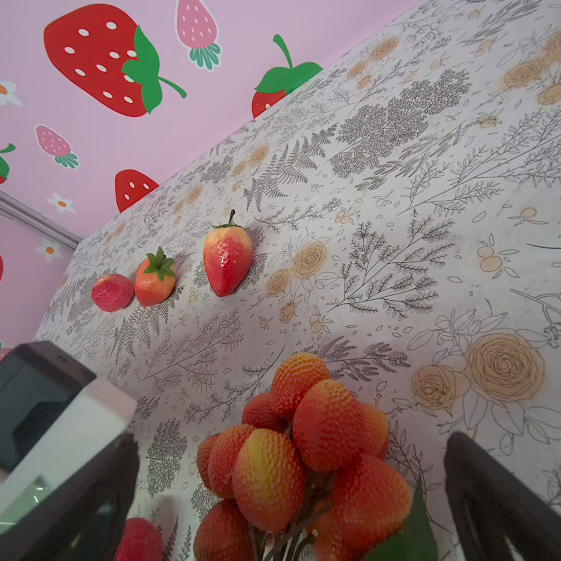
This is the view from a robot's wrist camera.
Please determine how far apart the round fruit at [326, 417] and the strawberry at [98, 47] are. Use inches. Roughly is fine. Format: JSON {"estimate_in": 26}
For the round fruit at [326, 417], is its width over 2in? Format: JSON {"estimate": false}
